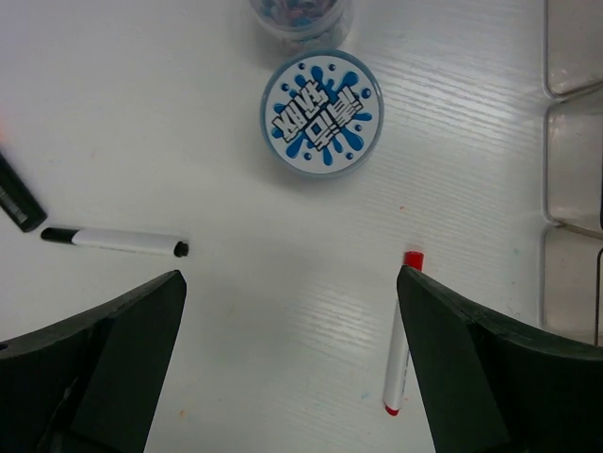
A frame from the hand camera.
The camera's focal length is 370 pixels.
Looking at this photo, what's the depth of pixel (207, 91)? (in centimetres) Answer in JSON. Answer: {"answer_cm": 26.3}
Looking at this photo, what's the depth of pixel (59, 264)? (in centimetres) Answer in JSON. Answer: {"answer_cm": 30.1}
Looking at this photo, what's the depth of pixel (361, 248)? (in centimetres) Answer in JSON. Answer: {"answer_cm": 26.4}
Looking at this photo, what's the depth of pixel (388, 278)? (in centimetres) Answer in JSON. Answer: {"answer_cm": 26.4}
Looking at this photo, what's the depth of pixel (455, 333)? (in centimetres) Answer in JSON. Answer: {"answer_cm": 9.3}
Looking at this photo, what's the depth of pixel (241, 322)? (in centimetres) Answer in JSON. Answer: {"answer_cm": 28.5}
